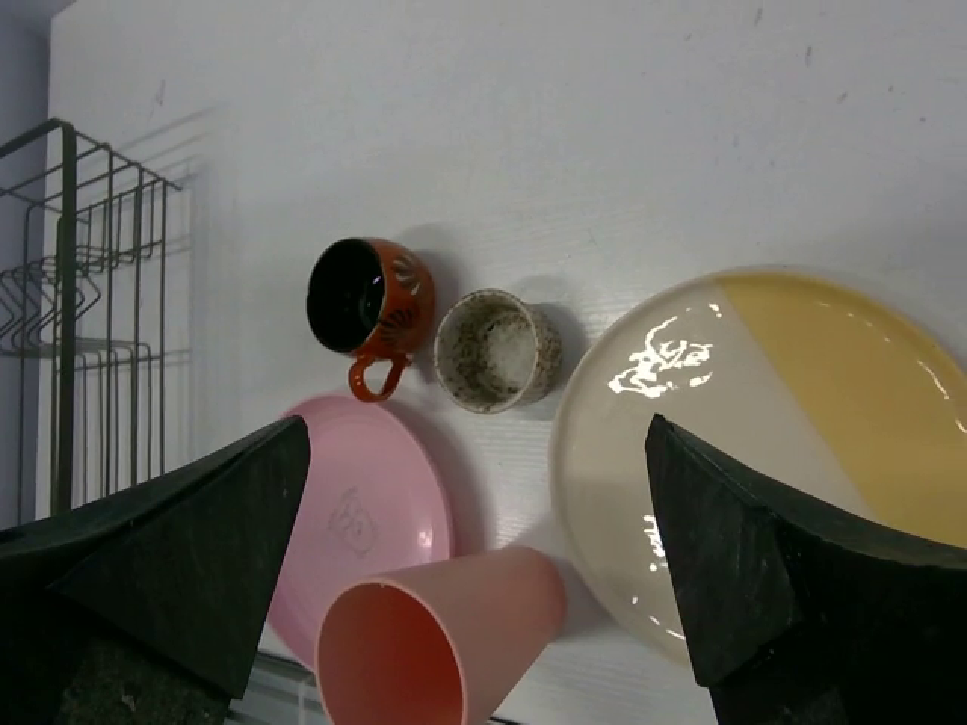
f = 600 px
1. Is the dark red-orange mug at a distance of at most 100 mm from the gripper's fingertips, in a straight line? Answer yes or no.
no
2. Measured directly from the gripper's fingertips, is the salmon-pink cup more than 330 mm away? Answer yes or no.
no
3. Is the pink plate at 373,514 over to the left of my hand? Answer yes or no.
yes
